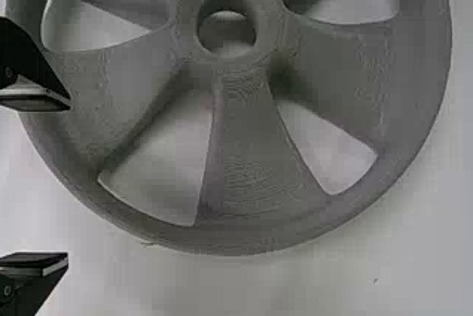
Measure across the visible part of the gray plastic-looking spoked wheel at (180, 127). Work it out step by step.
Actual span ≈ 25.5 cm
Opposite edges: (26, 127), (430, 127)
Apparent span = 430 − 26 = 404 px
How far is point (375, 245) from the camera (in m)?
0.241
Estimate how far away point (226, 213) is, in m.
0.225
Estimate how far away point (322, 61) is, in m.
0.226
